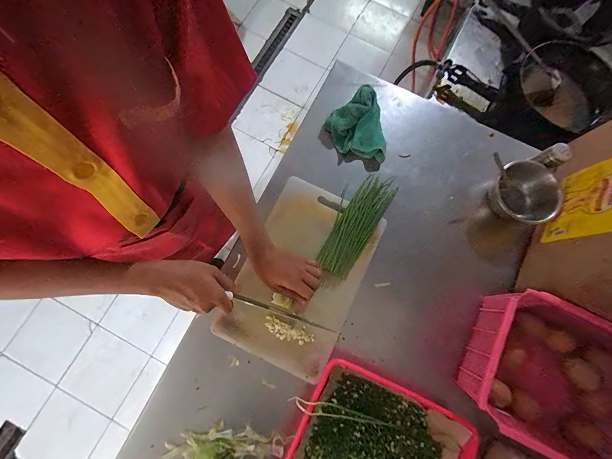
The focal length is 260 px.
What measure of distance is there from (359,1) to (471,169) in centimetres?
166.9

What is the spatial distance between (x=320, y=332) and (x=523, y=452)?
1.206 feet

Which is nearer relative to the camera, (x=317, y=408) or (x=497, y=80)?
(x=317, y=408)

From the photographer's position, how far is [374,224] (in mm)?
525

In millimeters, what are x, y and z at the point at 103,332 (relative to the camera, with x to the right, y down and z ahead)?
(-930, 472, 1185)

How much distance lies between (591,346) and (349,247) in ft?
1.465

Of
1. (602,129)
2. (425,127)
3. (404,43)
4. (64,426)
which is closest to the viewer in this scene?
(425,127)

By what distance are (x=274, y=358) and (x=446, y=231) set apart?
441mm

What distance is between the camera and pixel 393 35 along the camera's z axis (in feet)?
5.064

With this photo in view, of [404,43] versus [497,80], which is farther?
[404,43]

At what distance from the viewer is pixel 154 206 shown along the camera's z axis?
0.321 metres

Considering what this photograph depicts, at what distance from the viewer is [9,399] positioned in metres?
1.136

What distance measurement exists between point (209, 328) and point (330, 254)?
0.269 meters

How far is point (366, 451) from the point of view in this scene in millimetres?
458

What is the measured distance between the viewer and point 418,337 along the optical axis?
1.801 feet

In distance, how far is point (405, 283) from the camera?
589mm

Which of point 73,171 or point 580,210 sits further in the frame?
point 580,210

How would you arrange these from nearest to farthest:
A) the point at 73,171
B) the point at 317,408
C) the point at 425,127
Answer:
the point at 73,171, the point at 317,408, the point at 425,127

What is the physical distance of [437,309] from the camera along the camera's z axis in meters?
0.557

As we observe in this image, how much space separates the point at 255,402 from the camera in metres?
0.473

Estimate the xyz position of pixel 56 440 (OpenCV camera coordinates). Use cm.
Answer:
(-105.8, 89.7, 109.7)

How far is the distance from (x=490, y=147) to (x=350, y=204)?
334 millimetres

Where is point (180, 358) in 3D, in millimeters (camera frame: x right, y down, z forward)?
(-238, 244, 488)
